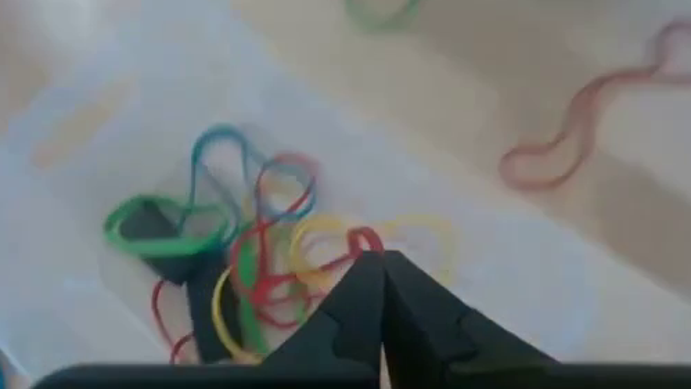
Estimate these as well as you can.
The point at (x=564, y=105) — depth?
Estimated at 0.24m.

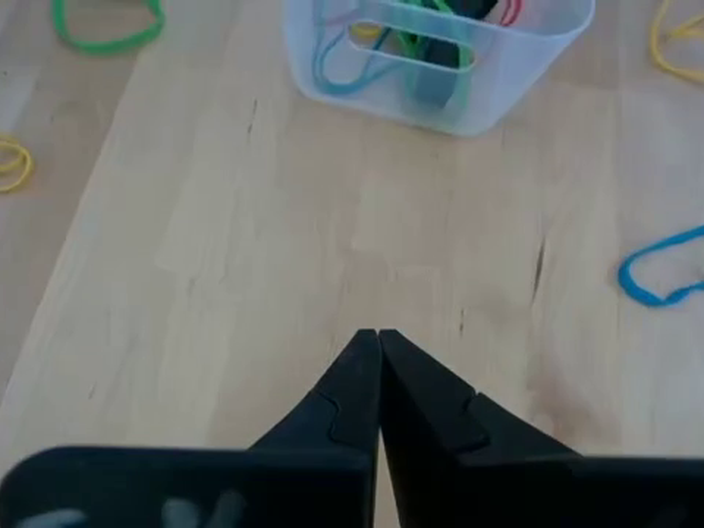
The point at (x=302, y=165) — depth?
Estimated at 0.26m.

